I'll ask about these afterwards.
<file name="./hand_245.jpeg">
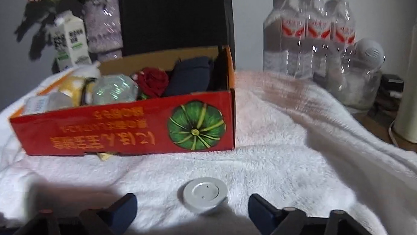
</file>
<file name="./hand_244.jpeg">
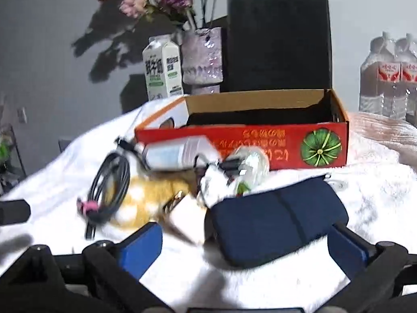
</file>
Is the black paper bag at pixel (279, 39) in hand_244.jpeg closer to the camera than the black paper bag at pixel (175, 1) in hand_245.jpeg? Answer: No
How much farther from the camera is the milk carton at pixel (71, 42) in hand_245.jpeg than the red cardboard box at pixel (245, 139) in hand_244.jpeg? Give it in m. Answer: 0.065 m
